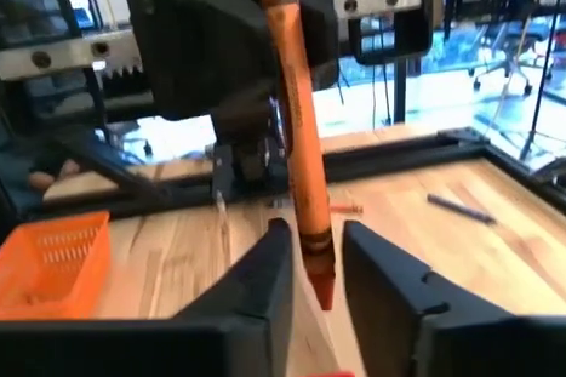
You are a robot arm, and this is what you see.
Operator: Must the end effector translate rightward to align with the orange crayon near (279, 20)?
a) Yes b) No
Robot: b) No
